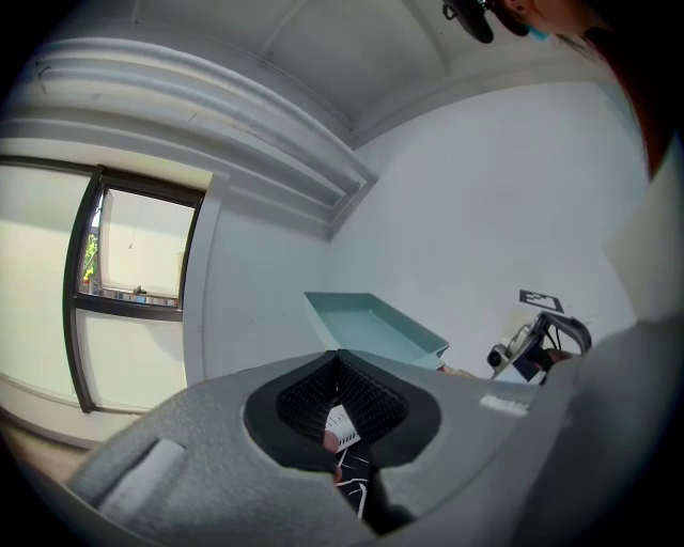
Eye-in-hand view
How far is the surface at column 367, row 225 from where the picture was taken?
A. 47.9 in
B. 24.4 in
A
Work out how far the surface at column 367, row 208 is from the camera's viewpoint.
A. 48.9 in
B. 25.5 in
A
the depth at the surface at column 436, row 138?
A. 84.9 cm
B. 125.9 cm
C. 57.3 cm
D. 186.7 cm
A
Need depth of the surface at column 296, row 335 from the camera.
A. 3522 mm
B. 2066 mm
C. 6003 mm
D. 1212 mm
D
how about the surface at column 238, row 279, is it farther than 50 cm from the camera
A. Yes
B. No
A
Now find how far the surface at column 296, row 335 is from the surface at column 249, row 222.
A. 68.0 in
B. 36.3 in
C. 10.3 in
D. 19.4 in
B
